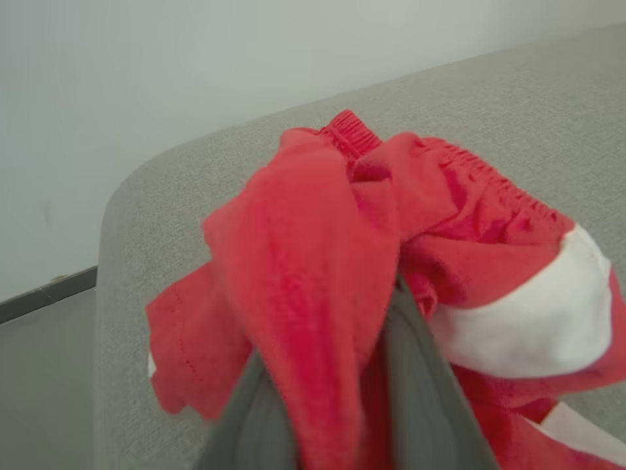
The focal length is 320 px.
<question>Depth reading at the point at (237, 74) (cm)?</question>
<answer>54.0 centimeters.</answer>
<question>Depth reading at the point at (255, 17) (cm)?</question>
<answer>49.7 centimeters.</answer>
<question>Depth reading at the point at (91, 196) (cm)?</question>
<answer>57.8 centimeters.</answer>
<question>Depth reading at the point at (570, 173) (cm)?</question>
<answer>19.6 centimeters.</answer>
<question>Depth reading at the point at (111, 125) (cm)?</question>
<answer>52.0 centimeters.</answer>
